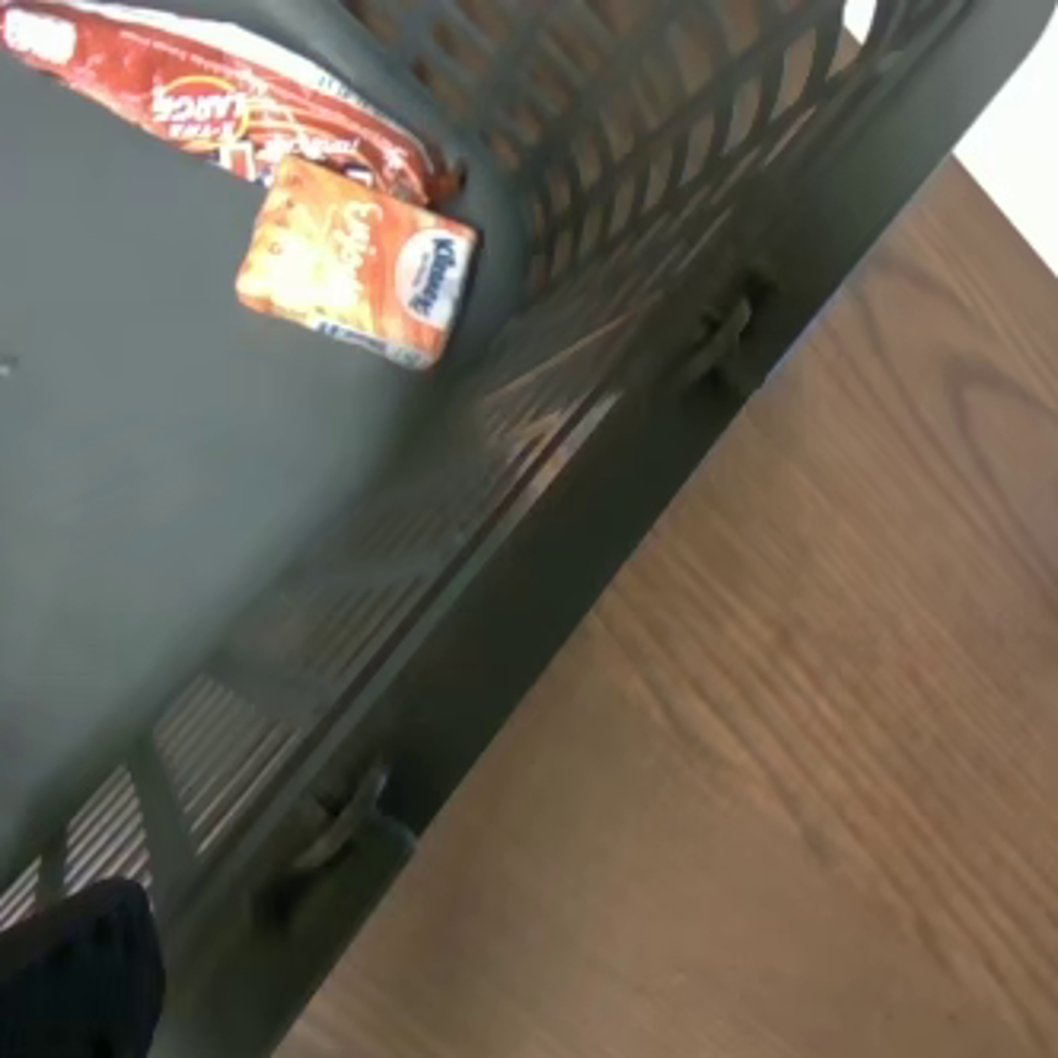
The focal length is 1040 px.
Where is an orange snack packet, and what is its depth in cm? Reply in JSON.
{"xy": [358, 259], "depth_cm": 36.5}
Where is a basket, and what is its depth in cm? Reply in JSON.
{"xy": [74, 556], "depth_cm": 35.1}
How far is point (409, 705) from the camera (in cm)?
15.0
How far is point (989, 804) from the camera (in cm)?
54.1
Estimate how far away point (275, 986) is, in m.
0.133
